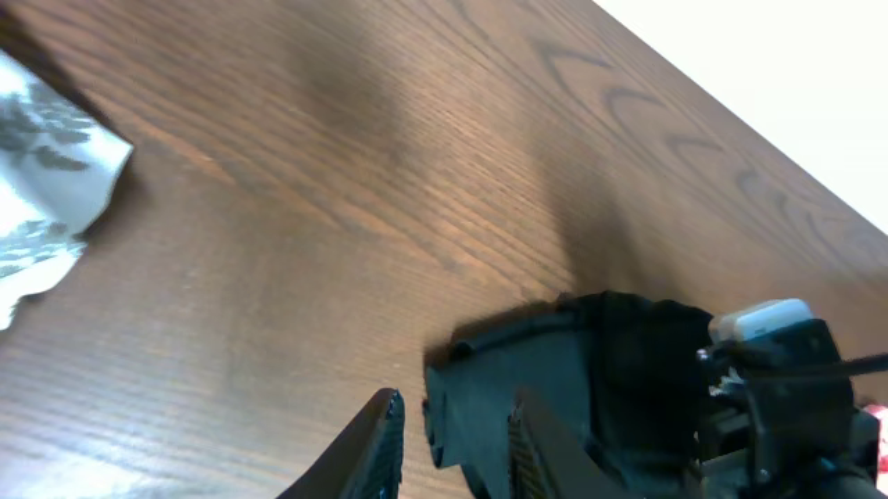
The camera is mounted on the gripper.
### How far should the hand move laterally to line up with the black fabric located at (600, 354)?
13.0 cm right

### How far does the TCP still need to travel forward to reach the level of the black fabric?
approximately 23.5 cm

